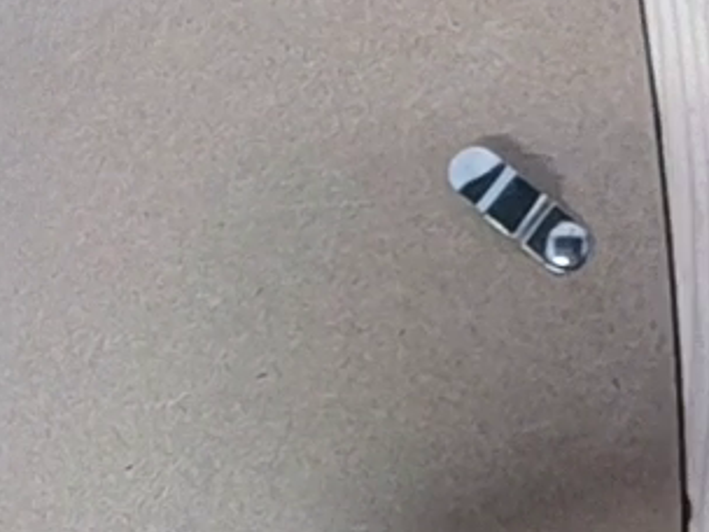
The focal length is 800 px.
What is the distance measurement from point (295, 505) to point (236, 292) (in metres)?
0.041

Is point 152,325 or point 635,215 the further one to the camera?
point 152,325

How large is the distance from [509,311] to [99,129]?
4.16 inches

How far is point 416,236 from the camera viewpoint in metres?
0.134

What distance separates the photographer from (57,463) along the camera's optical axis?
0.552 feet

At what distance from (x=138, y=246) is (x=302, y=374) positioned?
0.049 meters

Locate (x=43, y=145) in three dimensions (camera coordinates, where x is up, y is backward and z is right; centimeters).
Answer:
(3.0, -18.6, -7.6)

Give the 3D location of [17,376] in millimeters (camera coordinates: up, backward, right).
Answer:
(-24, -179, -81)

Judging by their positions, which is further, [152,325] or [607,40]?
[152,325]

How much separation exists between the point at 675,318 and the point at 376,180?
0.056m

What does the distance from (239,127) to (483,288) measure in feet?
0.200

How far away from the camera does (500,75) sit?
0.131 meters

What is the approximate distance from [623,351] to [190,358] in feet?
0.270

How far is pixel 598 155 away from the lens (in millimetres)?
121

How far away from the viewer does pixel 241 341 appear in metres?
0.147

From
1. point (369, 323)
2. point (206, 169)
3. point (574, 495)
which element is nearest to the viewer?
point (574, 495)

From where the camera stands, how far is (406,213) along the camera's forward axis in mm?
135

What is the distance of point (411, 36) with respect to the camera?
141mm

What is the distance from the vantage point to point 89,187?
0.175 metres

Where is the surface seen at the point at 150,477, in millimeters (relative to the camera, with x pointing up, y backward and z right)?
(-41, -154, -42)

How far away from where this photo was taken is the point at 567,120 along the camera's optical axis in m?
0.124

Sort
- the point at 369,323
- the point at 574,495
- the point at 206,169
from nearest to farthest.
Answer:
the point at 574,495, the point at 369,323, the point at 206,169

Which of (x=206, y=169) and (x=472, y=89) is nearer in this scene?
(x=472, y=89)
